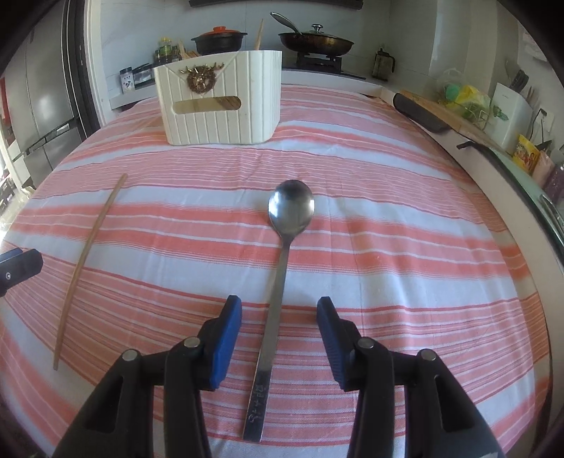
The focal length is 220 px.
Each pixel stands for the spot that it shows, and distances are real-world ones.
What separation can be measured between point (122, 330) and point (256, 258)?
10.6cm

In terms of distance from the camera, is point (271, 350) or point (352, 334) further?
point (271, 350)

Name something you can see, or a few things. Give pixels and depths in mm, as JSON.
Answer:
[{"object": "cream holder", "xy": [220, 99], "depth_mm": 210}, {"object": "spoon", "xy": [282, 261], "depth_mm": 147}]

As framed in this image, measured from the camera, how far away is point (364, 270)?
143mm

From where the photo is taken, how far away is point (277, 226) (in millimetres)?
161

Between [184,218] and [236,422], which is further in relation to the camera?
[184,218]

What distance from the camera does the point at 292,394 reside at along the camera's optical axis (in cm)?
9.3

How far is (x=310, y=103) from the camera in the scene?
404 mm

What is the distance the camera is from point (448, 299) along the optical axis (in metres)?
0.13

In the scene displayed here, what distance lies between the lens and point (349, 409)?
8.5 cm

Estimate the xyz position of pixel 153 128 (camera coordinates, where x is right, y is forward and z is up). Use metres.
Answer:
(-0.234, 0.317, 0.217)

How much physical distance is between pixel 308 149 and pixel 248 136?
0.08 meters

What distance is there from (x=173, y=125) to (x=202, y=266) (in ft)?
0.73

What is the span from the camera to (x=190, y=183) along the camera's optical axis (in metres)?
0.20

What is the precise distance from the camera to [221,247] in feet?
0.50

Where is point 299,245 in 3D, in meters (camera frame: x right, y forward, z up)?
(0.016, 0.157, -0.002)

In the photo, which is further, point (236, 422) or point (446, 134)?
point (446, 134)

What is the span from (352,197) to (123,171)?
285 mm
